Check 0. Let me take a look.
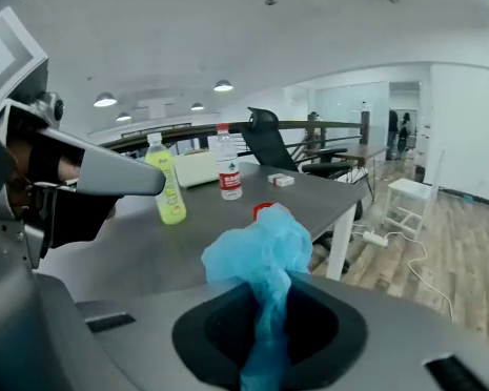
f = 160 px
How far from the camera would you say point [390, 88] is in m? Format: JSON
{"value_m": 2.69}
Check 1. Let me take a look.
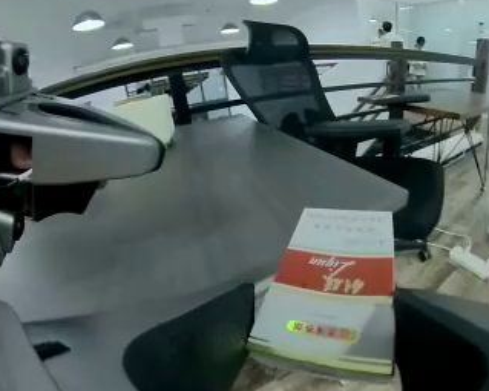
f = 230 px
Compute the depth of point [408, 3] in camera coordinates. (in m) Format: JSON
{"value_m": 2.83}
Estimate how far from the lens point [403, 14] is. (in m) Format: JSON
{"value_m": 2.96}
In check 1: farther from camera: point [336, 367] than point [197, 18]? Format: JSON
{"value": false}
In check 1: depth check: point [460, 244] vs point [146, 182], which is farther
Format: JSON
{"value": "point [460, 244]"}
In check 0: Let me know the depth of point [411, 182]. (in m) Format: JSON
{"value_m": 1.03}
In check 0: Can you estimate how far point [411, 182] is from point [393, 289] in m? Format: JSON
{"value_m": 1.10}
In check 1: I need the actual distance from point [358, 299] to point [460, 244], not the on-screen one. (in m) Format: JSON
{"value_m": 1.33}
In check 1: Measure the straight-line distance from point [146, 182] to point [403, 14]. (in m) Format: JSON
{"value_m": 5.25}
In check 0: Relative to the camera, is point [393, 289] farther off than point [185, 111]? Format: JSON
{"value": false}
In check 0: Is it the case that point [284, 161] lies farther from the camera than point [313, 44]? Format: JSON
{"value": false}
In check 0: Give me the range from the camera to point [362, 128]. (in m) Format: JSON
{"value_m": 2.19}
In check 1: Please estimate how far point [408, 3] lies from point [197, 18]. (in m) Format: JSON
{"value_m": 4.60}
